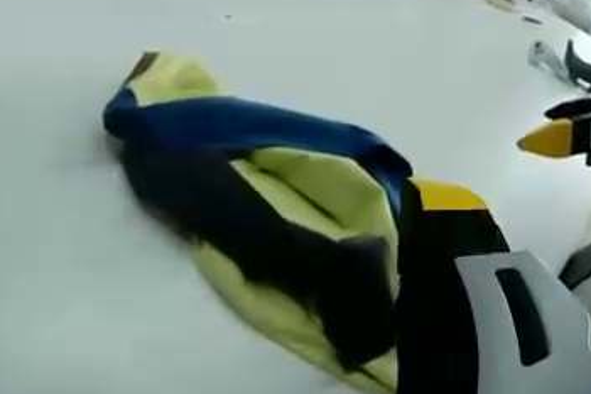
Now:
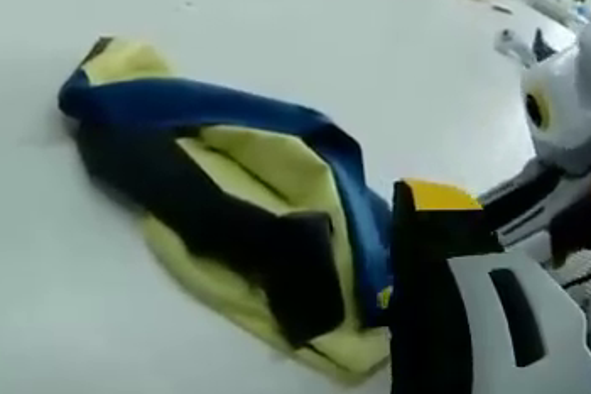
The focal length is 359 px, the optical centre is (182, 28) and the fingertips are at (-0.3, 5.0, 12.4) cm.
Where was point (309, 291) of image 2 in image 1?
[362, 316]
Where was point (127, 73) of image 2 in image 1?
[176, 92]
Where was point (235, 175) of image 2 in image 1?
[291, 199]
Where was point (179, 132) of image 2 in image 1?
[232, 154]
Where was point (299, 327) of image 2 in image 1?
[352, 351]
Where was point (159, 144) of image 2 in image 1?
[213, 167]
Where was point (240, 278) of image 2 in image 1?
[297, 305]
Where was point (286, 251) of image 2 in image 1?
[341, 276]
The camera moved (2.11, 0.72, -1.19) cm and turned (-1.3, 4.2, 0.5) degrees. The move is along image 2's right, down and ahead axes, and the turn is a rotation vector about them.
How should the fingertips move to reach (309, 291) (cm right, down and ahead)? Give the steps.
In image 1: (362, 316)
Lens distortion: too large to triangulate
Depth by eye ≈ 15.5 cm
Right of the camera ≈ 7.3 cm
Down from the camera ≈ 15.0 cm
Offset = (right, down, depth) − fingertips = (7.3, 15.0, 15.5) − (-0.3, 5.0, 12.4) = (7.6, 10.0, 3.1) cm
Would closing now pinch that exact spot? no
